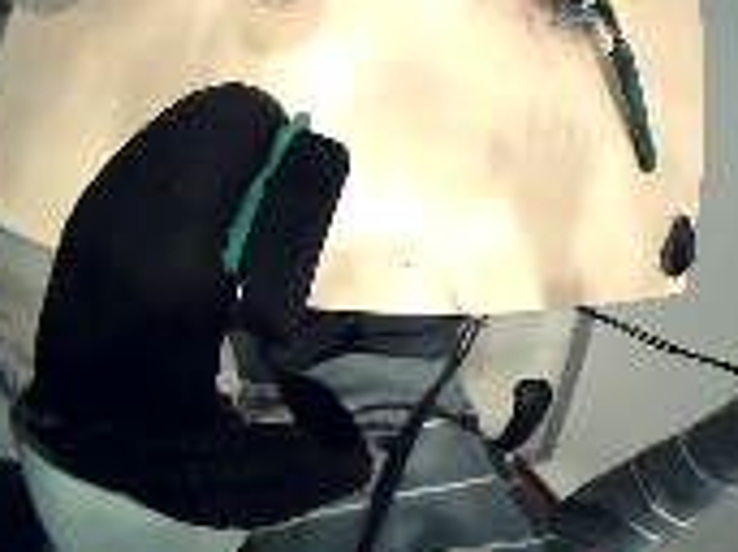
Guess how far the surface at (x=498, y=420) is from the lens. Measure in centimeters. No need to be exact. ~153 cm.
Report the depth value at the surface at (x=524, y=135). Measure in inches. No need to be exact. ~14 in.
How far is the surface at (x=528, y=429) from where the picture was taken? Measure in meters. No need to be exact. ~0.58 m.
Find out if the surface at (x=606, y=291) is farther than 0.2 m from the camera Yes.
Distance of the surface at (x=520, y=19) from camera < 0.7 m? Yes.
